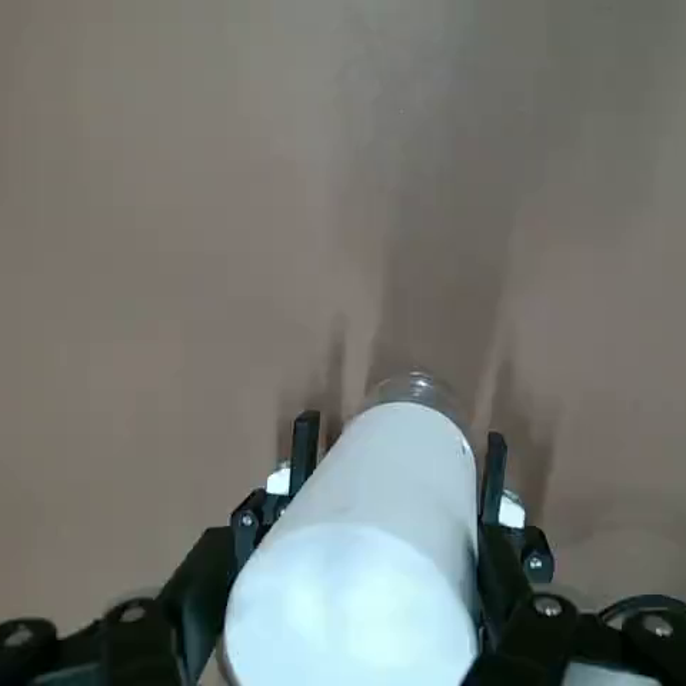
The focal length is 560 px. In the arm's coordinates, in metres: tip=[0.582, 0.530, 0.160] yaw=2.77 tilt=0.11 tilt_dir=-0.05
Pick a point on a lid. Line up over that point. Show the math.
Lid: at (358, 559)
Going straight down, the gripper lands at: (358, 539)
Offset right in the image: about 0.007 m
Offset up in the image: about 0.016 m, ignoring height (the point only appears below the landing spot because of the viewpoint)
Image right, in the arm's axes = (cos(yaw), sin(yaw)) = (cos(2.77), sin(2.77)) = (-0.932, 0.363)
Image up, in the arm's axes = (-sin(yaw), cos(yaw)) = (-0.363, -0.932)
Move = offset right * image right + offset up * image up = 0.007 * (-0.932, 0.363) + 0.016 * (-0.363, -0.932) = (-0.012, -0.012) m
Target = tip + move = (0.582, 0.530) + (-0.012, -0.012) = (0.570, 0.518) m
Distance to move = sqrt((-0.012)^2 + (-0.012)^2) = 0.017 m
Lined up to begin with (within 0.02 m)? 0.017 < 0.02, so yes
